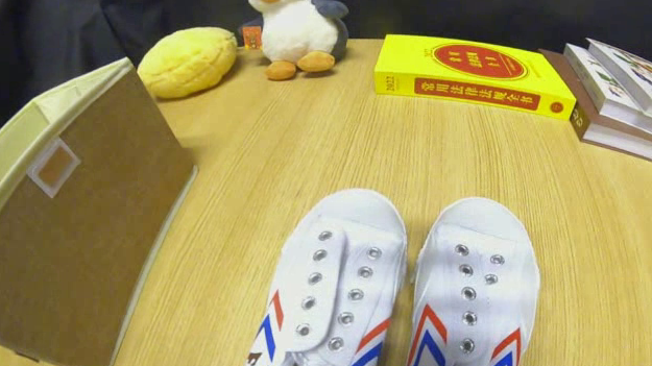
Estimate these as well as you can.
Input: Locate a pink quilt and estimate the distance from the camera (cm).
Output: not in the image
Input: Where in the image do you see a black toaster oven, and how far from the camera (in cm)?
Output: not visible
Input: From the camera's point of view, which is nearer: the surface at <117, 324> or the surface at <53, 234>?
Output: surface at <53, 234>
Input: At which pixel can you see a plush penguin, and how far away, in cm?
Output: <295, 23>, 45.3 centimetres
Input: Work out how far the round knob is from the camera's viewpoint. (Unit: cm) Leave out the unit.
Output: can't see any round knob
Input: Give a pixel on the storage box, and its distance along the optical axis in cm.
Output: <59, 229>, 18.2 centimetres
